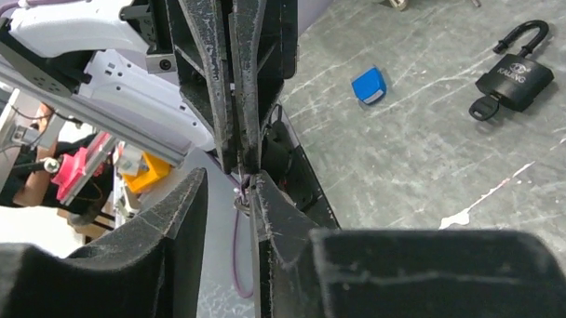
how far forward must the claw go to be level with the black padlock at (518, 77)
9.0 in forward.
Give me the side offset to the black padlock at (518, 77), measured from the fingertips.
11.4 in to the right, approximately.
